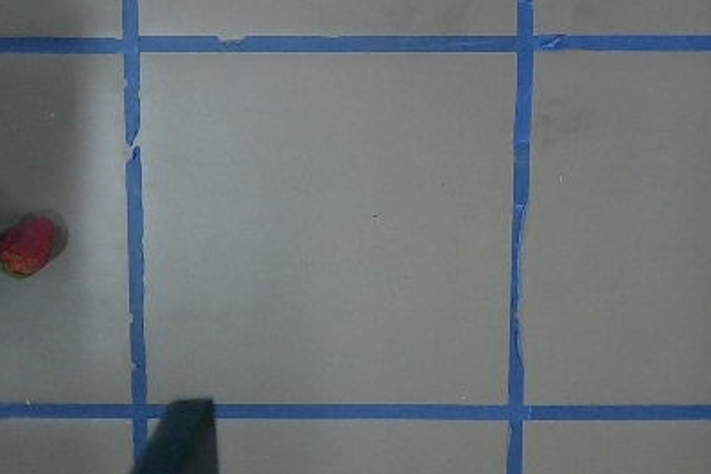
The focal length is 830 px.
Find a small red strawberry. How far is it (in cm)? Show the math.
Location: (26, 246)
Opposite edges: (14, 226), (40, 268)
Span in pixels = √((40 - 14)² + (268 - 226)²) = 49 px
Real span ≈ 3.0 cm
Depth = focal length × real span / span in pixels = 830 × 3.0 / 49 = 50.8 cm
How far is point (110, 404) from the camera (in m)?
0.540
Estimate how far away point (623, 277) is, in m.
0.533
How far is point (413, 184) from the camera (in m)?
0.526
